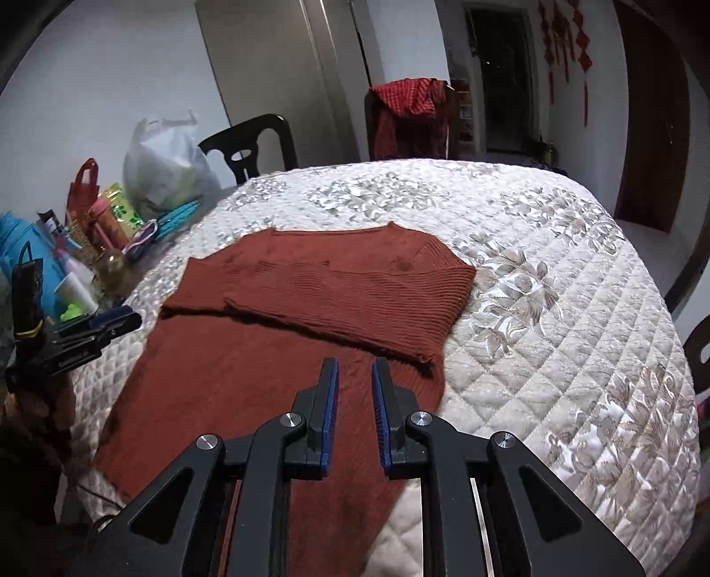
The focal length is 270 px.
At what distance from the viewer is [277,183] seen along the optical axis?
0.605 meters

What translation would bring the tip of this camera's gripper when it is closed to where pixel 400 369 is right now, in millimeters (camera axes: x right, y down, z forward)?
(34, 15, 64)

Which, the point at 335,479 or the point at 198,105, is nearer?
the point at 335,479

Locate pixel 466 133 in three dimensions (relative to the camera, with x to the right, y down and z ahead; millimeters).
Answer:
(1309, -1889, 2519)

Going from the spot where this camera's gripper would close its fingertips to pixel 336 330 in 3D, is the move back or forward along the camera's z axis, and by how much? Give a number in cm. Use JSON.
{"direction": "forward", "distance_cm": 9.9}

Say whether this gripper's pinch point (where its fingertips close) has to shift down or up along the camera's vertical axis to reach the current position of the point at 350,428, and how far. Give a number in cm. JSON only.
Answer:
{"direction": "down", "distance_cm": 5.1}

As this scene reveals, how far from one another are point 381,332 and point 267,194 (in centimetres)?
48.4

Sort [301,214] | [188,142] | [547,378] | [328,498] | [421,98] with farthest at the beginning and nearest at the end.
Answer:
1. [421,98]
2. [188,142]
3. [301,214]
4. [547,378]
5. [328,498]

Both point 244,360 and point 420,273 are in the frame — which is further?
point 420,273

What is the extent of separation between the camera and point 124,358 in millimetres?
275

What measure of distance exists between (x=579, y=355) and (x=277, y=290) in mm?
304

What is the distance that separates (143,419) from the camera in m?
0.193

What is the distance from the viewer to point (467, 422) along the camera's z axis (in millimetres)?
161

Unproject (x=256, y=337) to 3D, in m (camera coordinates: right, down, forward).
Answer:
(-0.092, 0.038, 0.248)

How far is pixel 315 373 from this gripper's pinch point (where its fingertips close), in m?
0.087

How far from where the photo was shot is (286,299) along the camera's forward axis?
27.0 cm

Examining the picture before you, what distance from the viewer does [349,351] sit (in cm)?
21.6

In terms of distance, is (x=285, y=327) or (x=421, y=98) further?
(x=421, y=98)

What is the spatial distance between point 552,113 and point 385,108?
9.012ft

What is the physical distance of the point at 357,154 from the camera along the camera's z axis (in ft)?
3.483

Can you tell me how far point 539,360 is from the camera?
0.177 meters

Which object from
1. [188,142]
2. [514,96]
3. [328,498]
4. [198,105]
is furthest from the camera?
[514,96]

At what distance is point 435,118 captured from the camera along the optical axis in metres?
0.777

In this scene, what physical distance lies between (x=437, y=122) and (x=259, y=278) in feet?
2.902

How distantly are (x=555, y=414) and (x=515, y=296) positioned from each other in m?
0.121

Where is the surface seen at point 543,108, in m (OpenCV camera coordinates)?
(2.252, -2.236, 2.008)

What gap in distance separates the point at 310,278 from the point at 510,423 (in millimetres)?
231
